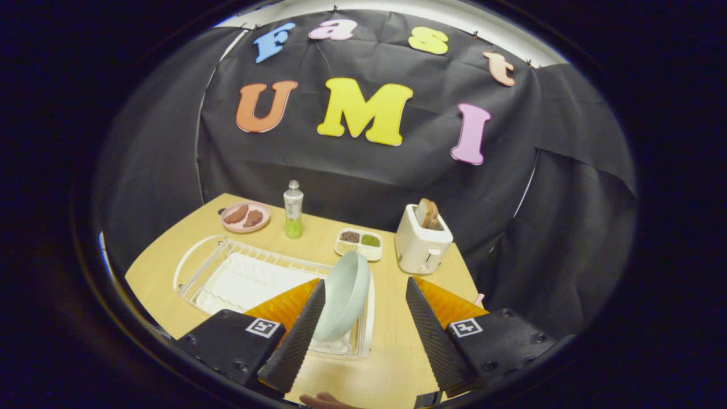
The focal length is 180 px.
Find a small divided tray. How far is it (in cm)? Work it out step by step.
Pixel: (354, 240)
Endpoints: (336, 239), (382, 248)
Apparent size = √((382 - 336)² + (248 - 239)²) = 47 px
True size ≈ 16.3 cm
Depth = focal length × true size / apparent size = 180 × 16.3 / 47 = 62.4 cm
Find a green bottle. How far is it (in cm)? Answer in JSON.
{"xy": [293, 195], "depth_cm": 53.3}
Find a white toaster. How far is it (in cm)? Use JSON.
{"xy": [422, 243], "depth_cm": 49.5}
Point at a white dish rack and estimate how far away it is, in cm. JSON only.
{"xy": [243, 274], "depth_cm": 37.1}
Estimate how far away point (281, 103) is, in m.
0.585
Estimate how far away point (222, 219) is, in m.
0.525
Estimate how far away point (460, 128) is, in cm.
63.3
